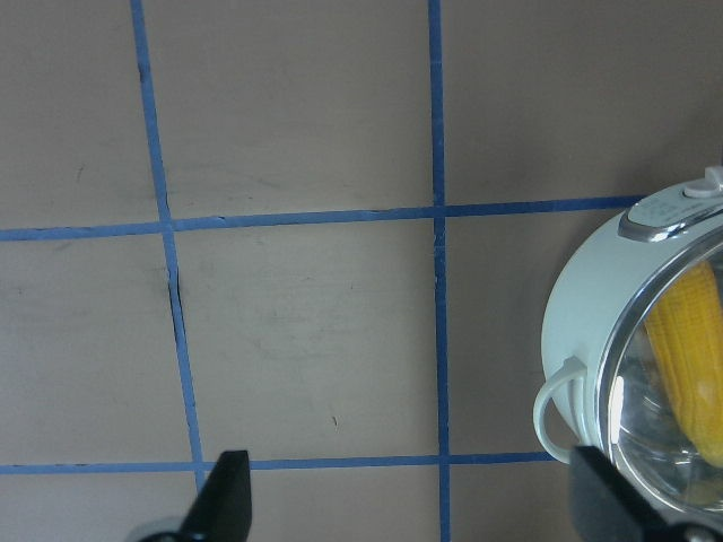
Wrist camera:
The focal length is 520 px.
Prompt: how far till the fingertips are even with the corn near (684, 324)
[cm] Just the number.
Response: 21.1

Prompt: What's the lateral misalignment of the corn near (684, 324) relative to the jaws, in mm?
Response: right: 215

